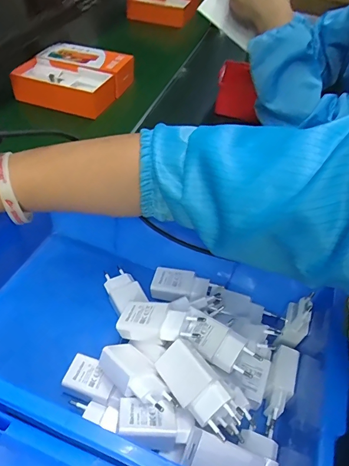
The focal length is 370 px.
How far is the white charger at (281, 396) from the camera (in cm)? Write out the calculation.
Edge pixels: (289, 347), (269, 438)
Physical size ≈ 9.3 cm
Apparent size = √((289 − 269)² + (438 − 347)²) = 93 px
Distance from the camera = focal length × physical size ÷ apparent size = 370 × 9.3 ÷ 93 = 37.0 cm
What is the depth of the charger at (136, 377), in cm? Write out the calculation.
Edge pixels: (105, 347), (164, 411)
Physical size ≈ 7.8 cm
Apparent size = √((164 − 105)² + (411 − 347)²) = 87 px
Distance from the camera = focal length × physical size ÷ apparent size = 370 × 7.8 ÷ 87 = 33.2 cm
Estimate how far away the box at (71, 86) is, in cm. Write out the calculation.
Edge pixels: (14, 69), (126, 90)
Physical size ≈ 24.0 cm
Apparent size = √((126 − 14)² + (90 − 69)²) = 114 px
Distance from the camera = focal length × physical size ÷ apparent size = 370 × 24.0 ÷ 114 = 77.9 cm
